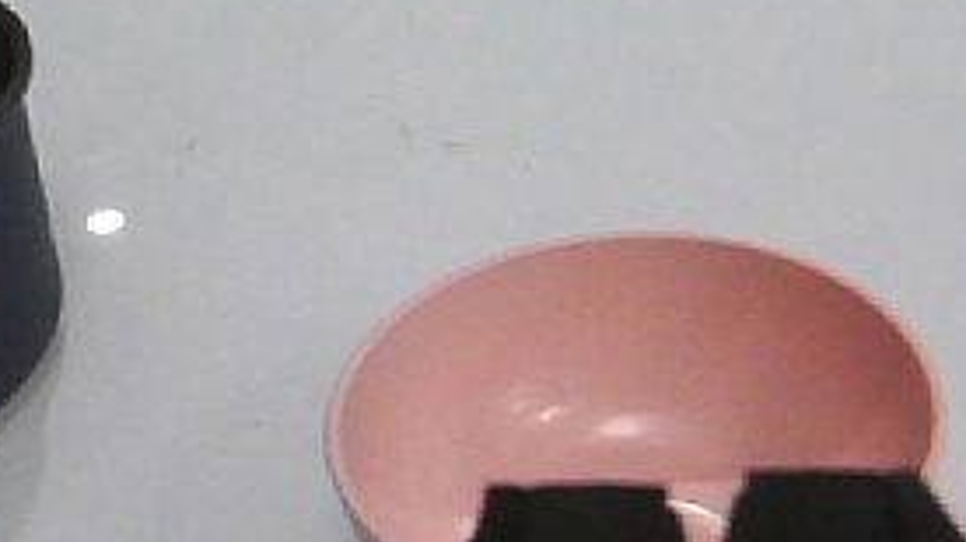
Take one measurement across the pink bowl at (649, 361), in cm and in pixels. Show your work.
Physical span: about 13.5 cm
Edges: (327, 440), (937, 388)
Span in the image = sqrt((937 - 327)^2 + (440 - 388)^2) = 612 px
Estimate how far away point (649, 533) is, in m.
0.104
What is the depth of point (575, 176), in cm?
57.9
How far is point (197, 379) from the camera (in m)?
0.482
